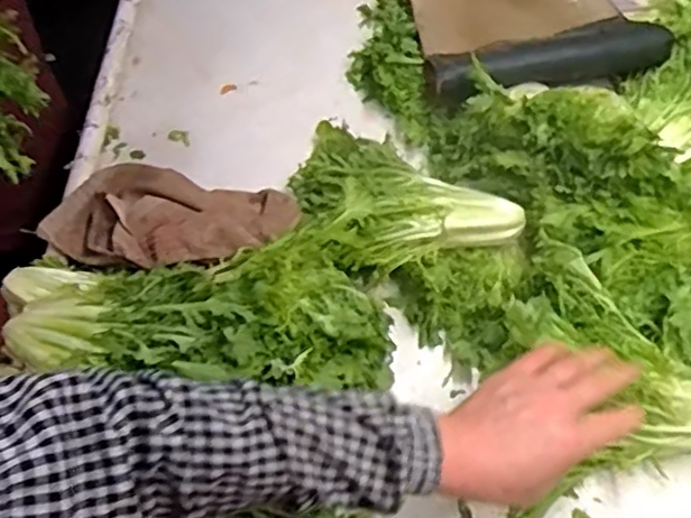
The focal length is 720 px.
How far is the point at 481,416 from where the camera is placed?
0.493 meters

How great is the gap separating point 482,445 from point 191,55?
668 mm

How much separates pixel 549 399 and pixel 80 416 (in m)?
0.301

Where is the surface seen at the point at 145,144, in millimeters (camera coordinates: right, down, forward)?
(-237, -136, 856)

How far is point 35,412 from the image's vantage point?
353mm

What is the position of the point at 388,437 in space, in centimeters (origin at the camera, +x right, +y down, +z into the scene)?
(2.7, 11.1, 45.1)

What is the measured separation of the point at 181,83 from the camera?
90.7 centimetres

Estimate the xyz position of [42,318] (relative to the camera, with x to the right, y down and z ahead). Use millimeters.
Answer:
(-246, 49, 584)

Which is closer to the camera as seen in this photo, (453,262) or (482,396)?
(482,396)

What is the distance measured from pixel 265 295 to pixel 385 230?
0.423 ft

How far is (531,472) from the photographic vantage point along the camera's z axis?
0.475 metres

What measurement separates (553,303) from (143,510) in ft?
1.233

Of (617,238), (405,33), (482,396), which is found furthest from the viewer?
(405,33)

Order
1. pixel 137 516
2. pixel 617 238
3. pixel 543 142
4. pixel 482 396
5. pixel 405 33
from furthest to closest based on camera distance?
pixel 405 33, pixel 543 142, pixel 617 238, pixel 482 396, pixel 137 516

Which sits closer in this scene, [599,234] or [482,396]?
[482,396]

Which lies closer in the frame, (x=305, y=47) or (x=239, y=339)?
(x=239, y=339)

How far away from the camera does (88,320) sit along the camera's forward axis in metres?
0.584

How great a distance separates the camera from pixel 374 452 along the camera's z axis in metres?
0.452

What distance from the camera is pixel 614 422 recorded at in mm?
504

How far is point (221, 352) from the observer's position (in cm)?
57.5

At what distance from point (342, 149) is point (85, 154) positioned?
0.287 metres

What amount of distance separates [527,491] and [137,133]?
610 mm

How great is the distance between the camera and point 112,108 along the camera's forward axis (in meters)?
0.872
